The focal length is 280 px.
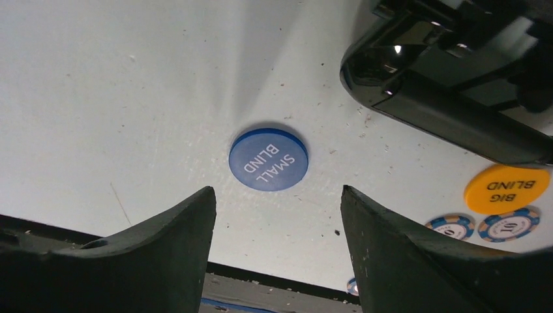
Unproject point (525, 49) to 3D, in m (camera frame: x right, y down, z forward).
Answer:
(0.112, -0.049, 0.126)

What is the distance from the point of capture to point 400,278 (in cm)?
7.4

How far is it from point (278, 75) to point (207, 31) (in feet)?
0.125

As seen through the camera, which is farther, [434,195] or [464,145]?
[434,195]

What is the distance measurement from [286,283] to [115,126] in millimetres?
216

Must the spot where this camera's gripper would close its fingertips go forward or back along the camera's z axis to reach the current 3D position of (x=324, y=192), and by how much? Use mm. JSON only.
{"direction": "forward", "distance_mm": 44}

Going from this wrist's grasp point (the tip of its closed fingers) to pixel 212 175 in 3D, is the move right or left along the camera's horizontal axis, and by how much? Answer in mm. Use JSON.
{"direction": "left", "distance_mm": 43}

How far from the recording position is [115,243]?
2.81 inches

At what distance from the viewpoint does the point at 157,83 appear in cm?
14.3

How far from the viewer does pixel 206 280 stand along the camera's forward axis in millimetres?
278

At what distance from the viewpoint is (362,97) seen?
12.4cm

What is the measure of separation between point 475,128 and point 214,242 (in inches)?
7.94

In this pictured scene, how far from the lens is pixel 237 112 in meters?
0.153

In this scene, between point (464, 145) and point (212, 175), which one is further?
point (212, 175)

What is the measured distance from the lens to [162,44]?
0.425 feet

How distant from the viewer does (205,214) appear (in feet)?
0.406

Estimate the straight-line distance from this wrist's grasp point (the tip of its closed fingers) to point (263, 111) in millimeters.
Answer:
43

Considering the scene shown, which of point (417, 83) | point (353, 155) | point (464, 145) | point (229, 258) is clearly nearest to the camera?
point (417, 83)

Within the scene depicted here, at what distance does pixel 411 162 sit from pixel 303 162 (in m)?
0.068

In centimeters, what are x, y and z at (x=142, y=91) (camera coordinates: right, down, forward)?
(-7.1, -3.5, 14.6)

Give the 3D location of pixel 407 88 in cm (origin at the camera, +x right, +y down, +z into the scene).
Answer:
(5.3, -2.9, 11.5)

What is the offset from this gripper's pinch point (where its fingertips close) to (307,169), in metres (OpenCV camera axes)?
(0.018, -0.010, 0.026)

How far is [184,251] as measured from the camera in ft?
0.318

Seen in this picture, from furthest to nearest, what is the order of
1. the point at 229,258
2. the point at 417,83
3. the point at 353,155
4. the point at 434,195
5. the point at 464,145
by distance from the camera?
the point at 229,258
the point at 434,195
the point at 353,155
the point at 464,145
the point at 417,83

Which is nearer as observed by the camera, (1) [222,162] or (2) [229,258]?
(1) [222,162]

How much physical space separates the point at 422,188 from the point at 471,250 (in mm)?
134

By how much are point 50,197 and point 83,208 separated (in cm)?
2.3
